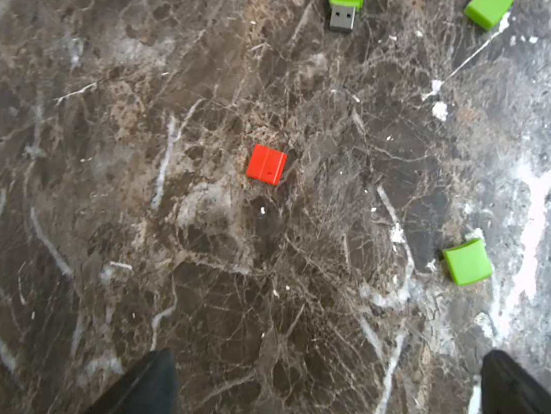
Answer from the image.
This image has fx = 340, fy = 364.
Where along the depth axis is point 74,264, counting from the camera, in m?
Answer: about 0.206 meters
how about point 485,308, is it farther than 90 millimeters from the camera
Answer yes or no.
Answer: yes
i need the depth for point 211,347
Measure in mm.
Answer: about 190 millimeters
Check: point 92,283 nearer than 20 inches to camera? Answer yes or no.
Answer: yes
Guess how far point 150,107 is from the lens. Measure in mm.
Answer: about 198 millimeters
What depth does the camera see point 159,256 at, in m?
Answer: about 0.196 meters
